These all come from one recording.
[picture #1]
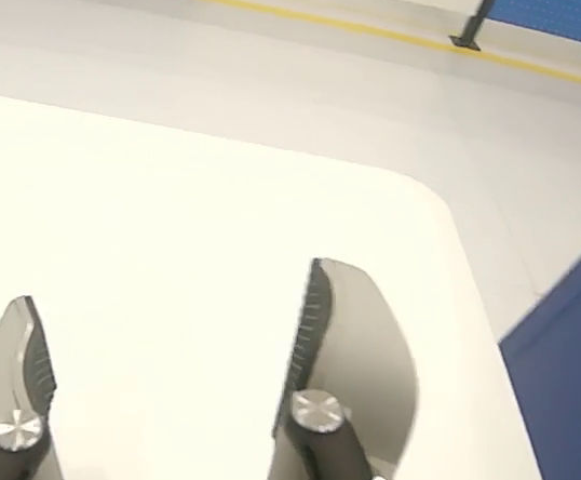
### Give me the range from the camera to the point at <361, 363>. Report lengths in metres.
In this image, the depth of the point at <361, 363> is roughly 0.10 m.

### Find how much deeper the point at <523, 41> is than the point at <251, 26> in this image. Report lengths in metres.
Relative to the point at <251, 26>, the point at <523, 41> is further back by 0.52 m.

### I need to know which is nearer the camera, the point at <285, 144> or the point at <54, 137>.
In the depth comparison of the point at <285, 144> and the point at <54, 137>, the closer one is the point at <54, 137>.

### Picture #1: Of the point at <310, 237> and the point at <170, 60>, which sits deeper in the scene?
Comparing the point at <310, 237> with the point at <170, 60>, the object at greater depth is the point at <170, 60>.

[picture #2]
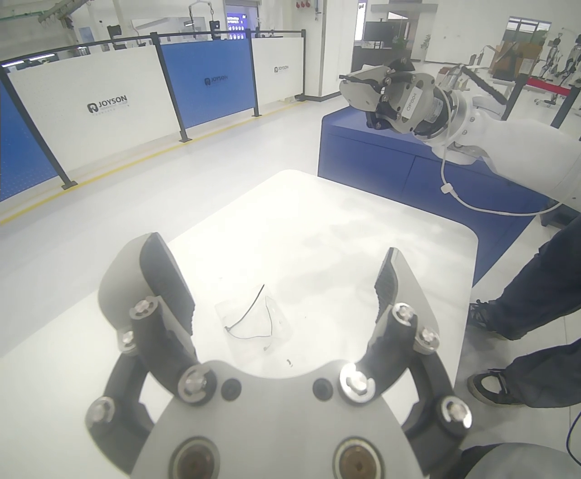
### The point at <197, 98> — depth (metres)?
In this image, the depth of the point at <197, 98> is roughly 2.87 m.

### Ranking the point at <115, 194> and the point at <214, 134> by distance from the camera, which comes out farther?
Ranking the point at <115, 194> and the point at <214, 134> by depth, the farther comes out as the point at <214, 134>.

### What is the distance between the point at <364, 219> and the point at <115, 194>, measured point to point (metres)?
Measured in 3D, the distance from the point at <364, 219> to the point at <115, 194> is 2.36 m.

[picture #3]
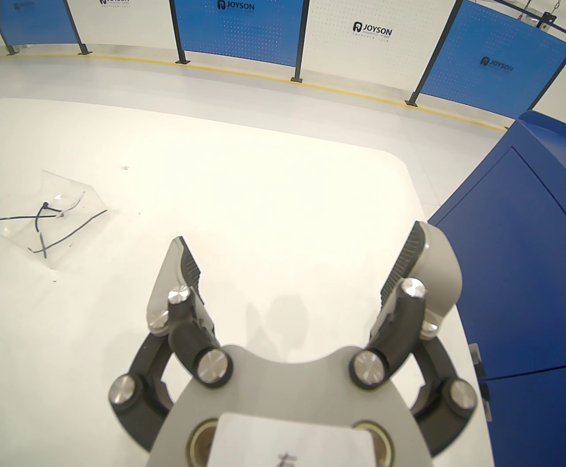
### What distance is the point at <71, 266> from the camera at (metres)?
Measured from the camera, the point at <71, 266> is 0.21 m away.

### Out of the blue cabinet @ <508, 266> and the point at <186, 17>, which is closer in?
Measured from the camera, the closer of the blue cabinet @ <508, 266> and the point at <186, 17> is the blue cabinet @ <508, 266>.

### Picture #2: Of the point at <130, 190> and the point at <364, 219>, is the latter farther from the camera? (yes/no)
no

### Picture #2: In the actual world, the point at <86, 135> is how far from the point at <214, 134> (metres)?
The distance of the point at <86, 135> from the point at <214, 134> is about 1.50 m.

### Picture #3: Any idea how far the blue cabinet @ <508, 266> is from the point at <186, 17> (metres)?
From the blue cabinet @ <508, 266> to the point at <186, 17> it is 3.35 m.

